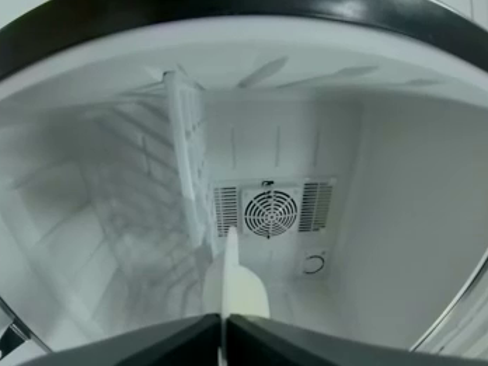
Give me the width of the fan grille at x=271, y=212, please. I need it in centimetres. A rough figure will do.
8 centimetres
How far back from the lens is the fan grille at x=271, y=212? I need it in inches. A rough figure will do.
12 inches
